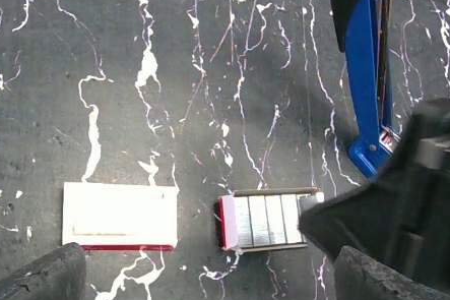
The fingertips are 14.1 cm off the table.
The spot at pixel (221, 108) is 0.0 cm above the table.
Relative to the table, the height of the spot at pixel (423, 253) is 14.9 cm.
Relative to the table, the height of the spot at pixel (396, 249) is 13.6 cm.
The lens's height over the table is 28.4 cm.
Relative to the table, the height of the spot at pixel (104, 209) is 1.6 cm.
